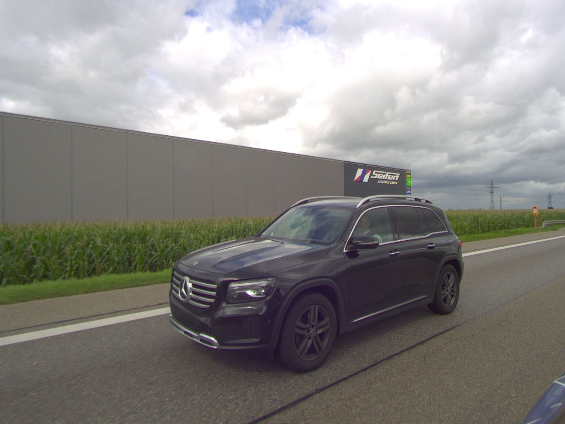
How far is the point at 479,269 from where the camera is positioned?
8.69 meters

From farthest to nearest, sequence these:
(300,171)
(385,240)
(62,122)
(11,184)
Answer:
(300,171) → (62,122) → (11,184) → (385,240)

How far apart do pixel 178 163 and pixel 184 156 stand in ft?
5.51

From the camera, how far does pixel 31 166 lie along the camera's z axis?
1804 inches

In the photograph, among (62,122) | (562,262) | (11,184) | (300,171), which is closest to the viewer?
(562,262)

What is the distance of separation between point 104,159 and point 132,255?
4511 centimetres

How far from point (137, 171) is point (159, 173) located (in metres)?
3.42

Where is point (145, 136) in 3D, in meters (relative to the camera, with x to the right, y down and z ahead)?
(-21.66, -11.49, 55.38)

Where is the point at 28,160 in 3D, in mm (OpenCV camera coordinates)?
(-33074, -6393, 45593)

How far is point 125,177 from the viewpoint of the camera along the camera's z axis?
175ft

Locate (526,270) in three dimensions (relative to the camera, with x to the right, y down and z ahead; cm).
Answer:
(602, 139, 865)

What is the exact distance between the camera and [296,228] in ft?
17.4

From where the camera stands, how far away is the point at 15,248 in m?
10.5

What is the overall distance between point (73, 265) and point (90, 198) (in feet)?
147

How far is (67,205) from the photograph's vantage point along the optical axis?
48456mm

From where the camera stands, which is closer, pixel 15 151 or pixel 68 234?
pixel 68 234

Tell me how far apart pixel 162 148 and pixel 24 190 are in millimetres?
19475

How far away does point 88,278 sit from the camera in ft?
39.5

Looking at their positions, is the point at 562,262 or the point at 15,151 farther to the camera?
the point at 15,151

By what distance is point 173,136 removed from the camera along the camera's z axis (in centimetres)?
5837

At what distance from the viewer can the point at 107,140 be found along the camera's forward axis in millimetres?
51780

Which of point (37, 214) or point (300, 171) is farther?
point (300, 171)

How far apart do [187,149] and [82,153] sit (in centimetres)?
1596
